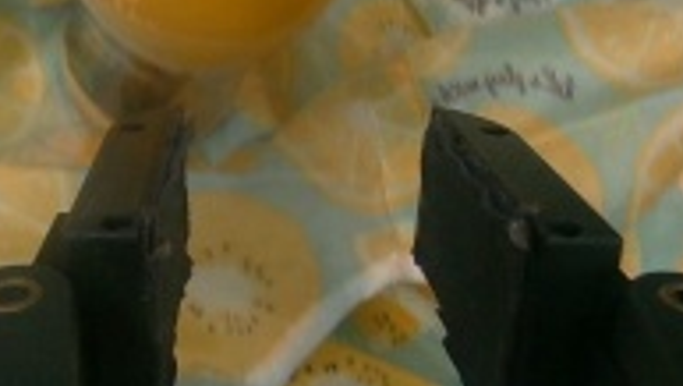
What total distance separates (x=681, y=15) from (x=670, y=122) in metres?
0.027

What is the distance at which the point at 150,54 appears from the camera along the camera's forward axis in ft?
0.497

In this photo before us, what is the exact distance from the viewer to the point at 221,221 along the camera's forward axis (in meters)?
0.184

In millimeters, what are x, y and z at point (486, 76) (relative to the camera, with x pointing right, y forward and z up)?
(37, 206, 31)

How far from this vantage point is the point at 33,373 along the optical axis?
5.9cm

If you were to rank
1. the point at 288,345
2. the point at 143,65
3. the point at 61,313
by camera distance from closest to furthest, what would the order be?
1. the point at 61,313
2. the point at 143,65
3. the point at 288,345

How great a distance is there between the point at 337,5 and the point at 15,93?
11.1 cm

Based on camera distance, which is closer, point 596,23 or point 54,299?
point 54,299

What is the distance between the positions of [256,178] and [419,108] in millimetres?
48

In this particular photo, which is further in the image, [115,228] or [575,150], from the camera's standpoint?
[575,150]

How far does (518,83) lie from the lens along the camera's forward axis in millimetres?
204

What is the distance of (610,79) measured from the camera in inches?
8.01

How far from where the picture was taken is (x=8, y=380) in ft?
0.189

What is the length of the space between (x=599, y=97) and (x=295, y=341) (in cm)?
9.8

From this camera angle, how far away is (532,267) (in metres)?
0.077

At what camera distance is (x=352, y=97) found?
20.1cm

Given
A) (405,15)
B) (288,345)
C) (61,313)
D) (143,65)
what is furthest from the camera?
(405,15)

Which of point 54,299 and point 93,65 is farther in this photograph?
point 93,65

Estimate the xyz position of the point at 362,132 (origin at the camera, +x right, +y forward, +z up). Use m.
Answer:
(0.005, 0.197, 0.015)

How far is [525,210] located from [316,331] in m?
0.117

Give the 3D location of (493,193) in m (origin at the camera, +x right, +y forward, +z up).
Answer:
(0.016, 0.087, 0.000)

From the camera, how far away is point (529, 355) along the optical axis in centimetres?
8.1

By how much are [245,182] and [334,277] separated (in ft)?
0.106
